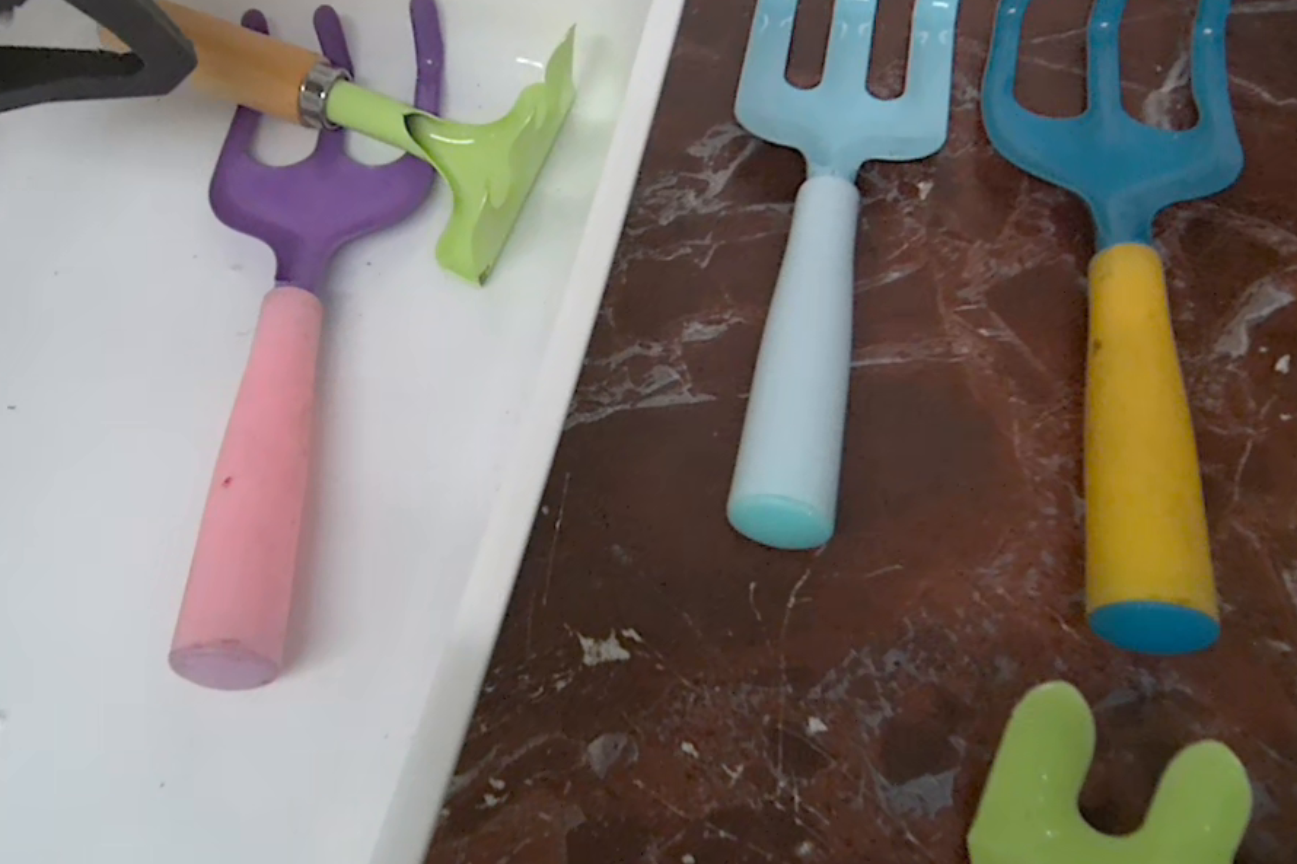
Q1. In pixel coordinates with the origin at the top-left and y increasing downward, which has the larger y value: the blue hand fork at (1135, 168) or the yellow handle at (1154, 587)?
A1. The yellow handle

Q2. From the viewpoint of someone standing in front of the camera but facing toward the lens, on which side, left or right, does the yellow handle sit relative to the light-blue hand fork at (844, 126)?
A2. Left

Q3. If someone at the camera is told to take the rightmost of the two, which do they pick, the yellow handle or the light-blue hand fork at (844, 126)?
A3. The yellow handle

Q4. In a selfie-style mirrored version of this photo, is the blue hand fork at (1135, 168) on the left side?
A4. Yes

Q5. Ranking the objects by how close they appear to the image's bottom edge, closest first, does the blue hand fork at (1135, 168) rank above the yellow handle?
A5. No

